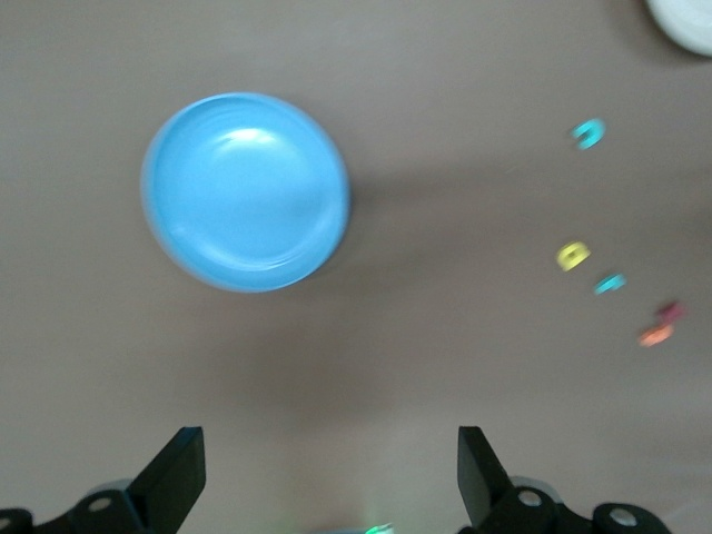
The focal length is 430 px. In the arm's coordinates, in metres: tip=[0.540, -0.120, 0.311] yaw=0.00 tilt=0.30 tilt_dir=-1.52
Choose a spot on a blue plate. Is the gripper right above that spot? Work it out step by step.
Blue plate: pixel (246, 186)
Spot straight below the gripper: (342, 222)
Error right in the picture ≈ -0.098 m
Error up in the picture ≈ 0.035 m
Picture right, in the arm's axes = (cos(yaw), sin(yaw)) = (cos(0.00), sin(0.00)) = (1.000, 0.000)
Picture up, in the arm's axes = (-sin(yaw), cos(yaw)) = (0.000, 1.000)
Move = error right * picture right + error up * picture up = -0.098 * (1.000, 0.000) + 0.035 * (0.000, 1.000) = (-0.098, 0.035) m
Target = tip + move = (0.540, -0.120) + (-0.098, 0.035) = (0.442, -0.085) m
Length of the move = sqrt((-0.098)^2 + 0.035^2) = 0.104 m
Lined up (within 0.02 m)? 0.104 >= 0.02, so no
